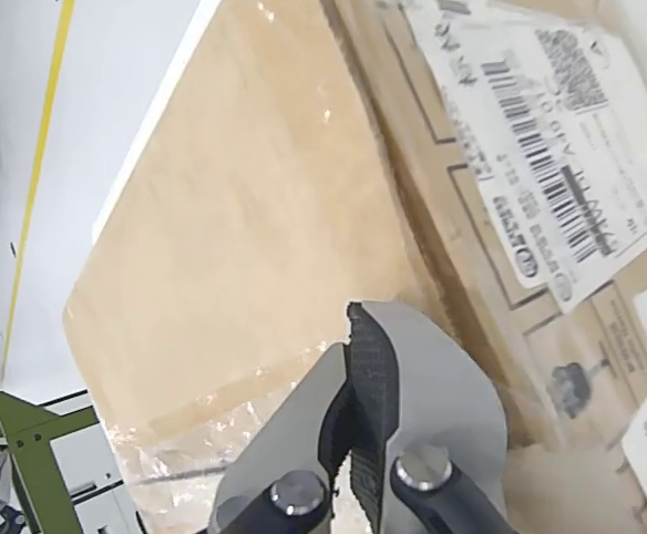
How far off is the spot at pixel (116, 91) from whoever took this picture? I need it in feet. 7.0 ft
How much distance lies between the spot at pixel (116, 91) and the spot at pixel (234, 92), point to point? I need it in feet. 7.2 ft
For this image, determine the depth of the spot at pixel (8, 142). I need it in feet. 11.7 ft
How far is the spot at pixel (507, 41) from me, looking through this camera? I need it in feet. 0.5 ft
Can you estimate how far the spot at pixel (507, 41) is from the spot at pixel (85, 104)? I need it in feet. 8.4 ft
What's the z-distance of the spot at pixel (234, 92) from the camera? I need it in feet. 0.5 ft
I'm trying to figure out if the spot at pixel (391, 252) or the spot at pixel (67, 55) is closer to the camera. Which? the spot at pixel (391, 252)
